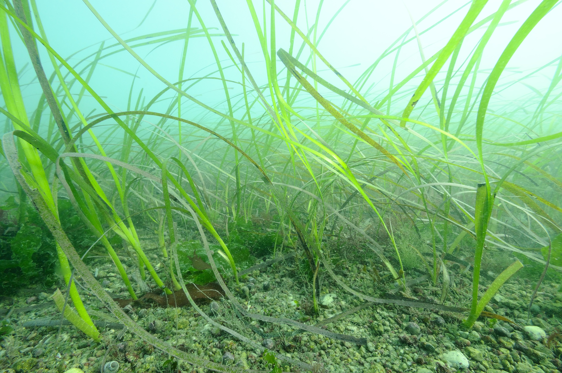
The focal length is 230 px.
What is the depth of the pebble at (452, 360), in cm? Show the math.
Edge pixels: (440, 357), (468, 360)
Physical size ≈ 2.8 cm
Size in pixels = √((468 − 440)² + (360 − 357)²) = 28 px
Distance = focal length × physical size ÷ size in pixels = 230 × 2.8 ÷ 28 = 23.0 cm
